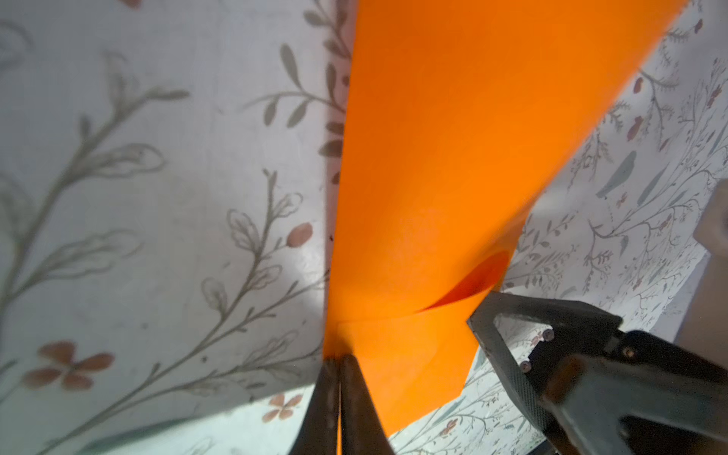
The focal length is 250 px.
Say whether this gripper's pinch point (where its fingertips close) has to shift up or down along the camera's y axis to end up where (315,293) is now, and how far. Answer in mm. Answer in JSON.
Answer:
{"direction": "up", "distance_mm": 31}

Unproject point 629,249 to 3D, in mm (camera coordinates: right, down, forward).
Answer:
(233, 18, 205)

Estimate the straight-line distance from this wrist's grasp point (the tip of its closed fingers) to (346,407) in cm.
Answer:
2.5

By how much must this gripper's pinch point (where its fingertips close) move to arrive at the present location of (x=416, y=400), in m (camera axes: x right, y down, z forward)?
(0.041, 0.038, 0.043)

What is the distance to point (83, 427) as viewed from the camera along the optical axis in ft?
0.209

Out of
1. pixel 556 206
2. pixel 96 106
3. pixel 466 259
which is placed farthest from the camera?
pixel 556 206

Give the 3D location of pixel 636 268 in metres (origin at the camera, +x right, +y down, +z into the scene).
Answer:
(0.275, 0.038, 0.237)

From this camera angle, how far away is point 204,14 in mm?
45

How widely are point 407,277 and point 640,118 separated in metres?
0.149

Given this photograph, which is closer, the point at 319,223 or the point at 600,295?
the point at 319,223

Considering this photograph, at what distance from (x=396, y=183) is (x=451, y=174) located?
0.067 ft

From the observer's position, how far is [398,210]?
0.258 feet

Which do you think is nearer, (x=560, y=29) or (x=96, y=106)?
(x=96, y=106)

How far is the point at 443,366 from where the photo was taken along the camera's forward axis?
0.440 feet

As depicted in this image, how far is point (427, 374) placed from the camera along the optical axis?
130 mm

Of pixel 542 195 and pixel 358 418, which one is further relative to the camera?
pixel 542 195

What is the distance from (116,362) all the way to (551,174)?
16.2cm

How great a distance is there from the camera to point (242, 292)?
0.069 m

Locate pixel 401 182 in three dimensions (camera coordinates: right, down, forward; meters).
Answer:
(0.017, -0.012, 0.075)

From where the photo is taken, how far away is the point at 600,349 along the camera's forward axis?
0.415 ft

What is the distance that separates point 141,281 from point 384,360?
90mm

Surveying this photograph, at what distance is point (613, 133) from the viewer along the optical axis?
0.123 meters

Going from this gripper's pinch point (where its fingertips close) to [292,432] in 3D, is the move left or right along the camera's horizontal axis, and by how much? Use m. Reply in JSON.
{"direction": "left", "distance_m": 0.019}

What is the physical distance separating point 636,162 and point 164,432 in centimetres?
25.1

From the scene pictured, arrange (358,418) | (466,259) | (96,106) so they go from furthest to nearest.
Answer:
(466,259)
(358,418)
(96,106)

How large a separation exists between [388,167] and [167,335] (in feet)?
0.231

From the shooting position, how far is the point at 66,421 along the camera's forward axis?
6.1 centimetres
